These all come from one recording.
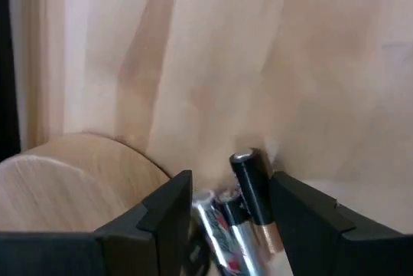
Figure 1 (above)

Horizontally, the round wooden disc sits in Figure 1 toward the left.
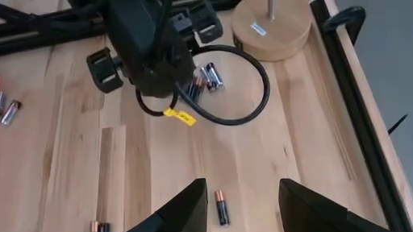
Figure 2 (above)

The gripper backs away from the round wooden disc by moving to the left.
